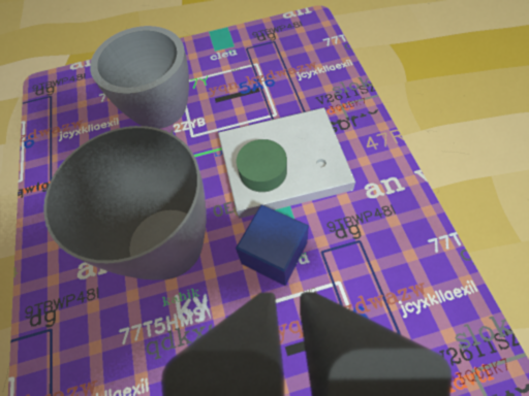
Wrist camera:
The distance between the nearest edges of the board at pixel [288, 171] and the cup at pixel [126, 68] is 3.4 cm.
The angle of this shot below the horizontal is 62 degrees.
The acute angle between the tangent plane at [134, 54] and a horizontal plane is 82 degrees.
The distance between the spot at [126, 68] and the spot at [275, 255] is 18.1 cm.
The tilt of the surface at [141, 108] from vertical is 9 degrees.
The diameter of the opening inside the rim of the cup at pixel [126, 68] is 5.3 cm.
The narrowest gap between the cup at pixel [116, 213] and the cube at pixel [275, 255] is 1.9 cm.
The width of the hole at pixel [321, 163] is 0.7 cm.
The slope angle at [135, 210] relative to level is 75 degrees.
